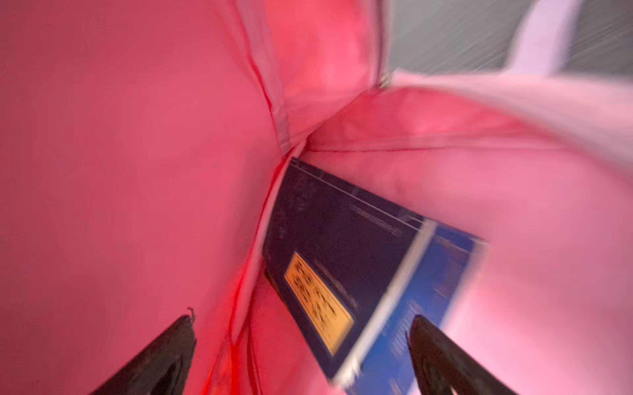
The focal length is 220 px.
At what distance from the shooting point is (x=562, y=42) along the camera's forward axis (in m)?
0.17

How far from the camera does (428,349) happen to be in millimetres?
79

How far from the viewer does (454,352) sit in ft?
0.23

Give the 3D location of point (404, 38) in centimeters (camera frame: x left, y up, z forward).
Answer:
(-12.4, 18.7, 27.3)

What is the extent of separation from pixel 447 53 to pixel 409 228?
198 mm

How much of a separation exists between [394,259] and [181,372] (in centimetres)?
12.6

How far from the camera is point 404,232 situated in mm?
147

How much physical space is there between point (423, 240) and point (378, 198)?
43mm

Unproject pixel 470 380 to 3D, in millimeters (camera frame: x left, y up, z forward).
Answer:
(-46, -47, 61)

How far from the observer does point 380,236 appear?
0.16 metres

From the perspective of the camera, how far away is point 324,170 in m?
0.24

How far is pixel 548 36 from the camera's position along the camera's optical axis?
176mm

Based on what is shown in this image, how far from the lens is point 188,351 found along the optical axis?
8.9 cm

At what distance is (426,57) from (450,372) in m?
0.28

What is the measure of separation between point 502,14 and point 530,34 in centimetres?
3.5

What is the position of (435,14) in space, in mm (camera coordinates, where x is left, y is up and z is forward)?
(-149, 196, 250)

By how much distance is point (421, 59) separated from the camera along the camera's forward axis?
0.818ft
